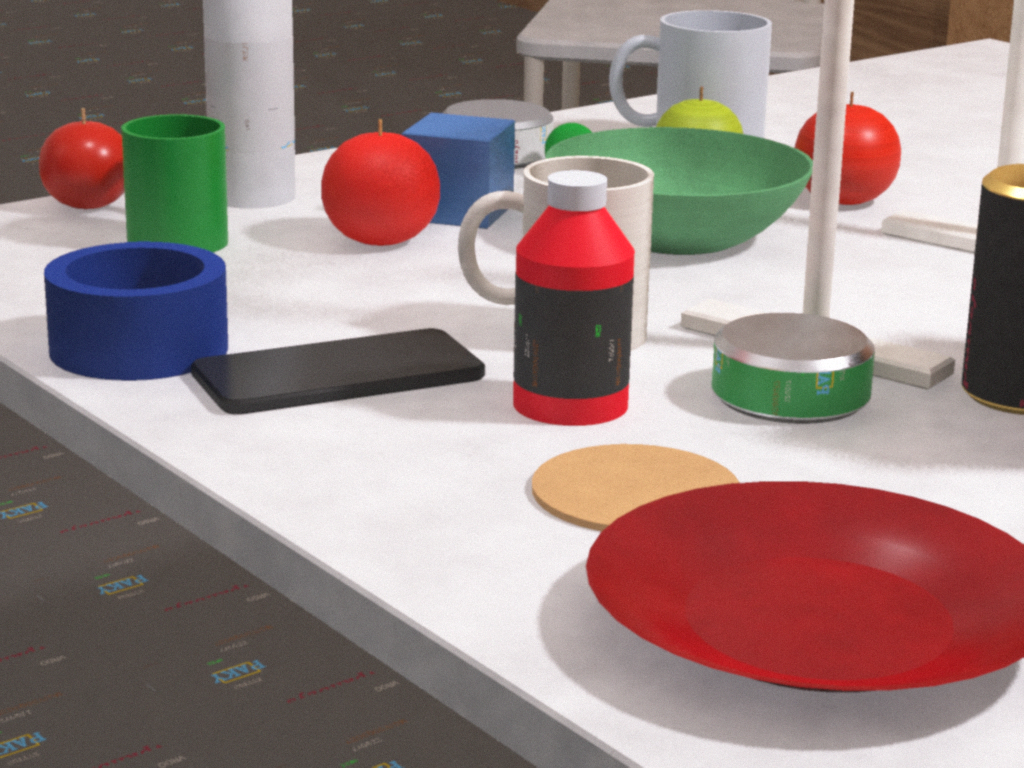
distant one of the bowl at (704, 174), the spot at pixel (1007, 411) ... The bowl at (704, 174).
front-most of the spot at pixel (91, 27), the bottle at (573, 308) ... The bottle at (573, 308).
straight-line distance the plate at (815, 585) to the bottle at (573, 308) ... 0.22 m.
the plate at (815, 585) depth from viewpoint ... 0.90 m.
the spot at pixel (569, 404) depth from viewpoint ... 1.08 m.
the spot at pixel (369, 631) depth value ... 0.90 m.
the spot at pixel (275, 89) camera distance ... 1.42 m.
